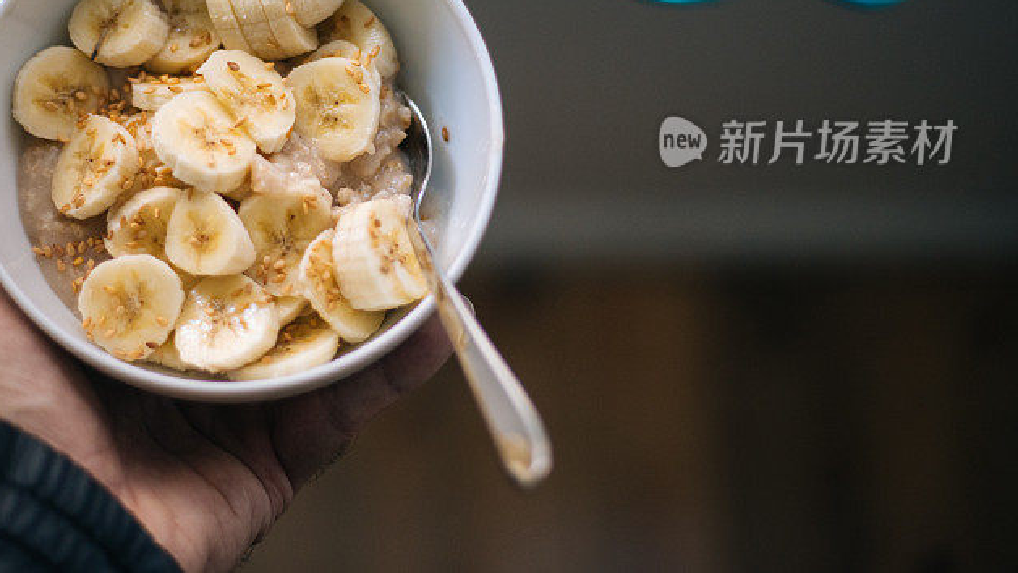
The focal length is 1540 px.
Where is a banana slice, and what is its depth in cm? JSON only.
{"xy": [292, 352], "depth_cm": 42.0}
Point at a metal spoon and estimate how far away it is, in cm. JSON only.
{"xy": [478, 347], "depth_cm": 37.5}
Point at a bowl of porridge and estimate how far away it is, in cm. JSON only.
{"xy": [224, 140], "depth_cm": 42.0}
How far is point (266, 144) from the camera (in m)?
0.431
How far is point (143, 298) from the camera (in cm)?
42.2
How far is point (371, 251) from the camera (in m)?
0.406
